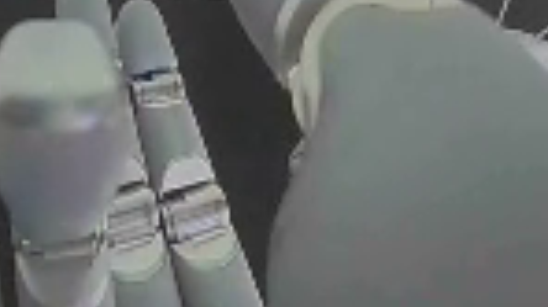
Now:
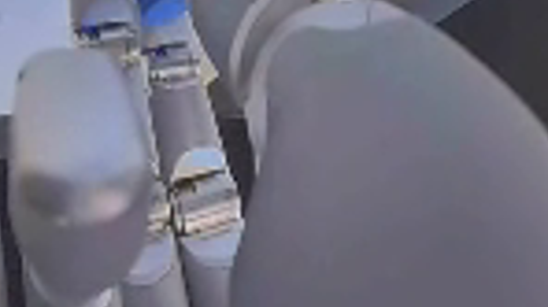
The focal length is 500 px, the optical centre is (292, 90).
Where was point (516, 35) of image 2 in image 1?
out of view
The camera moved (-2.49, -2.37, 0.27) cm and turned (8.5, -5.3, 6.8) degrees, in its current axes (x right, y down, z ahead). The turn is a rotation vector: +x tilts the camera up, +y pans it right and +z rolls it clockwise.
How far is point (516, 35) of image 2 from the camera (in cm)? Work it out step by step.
Same point in image 1: out of view, so can't triangulate
Estimated depth ≈ 71.5 cm
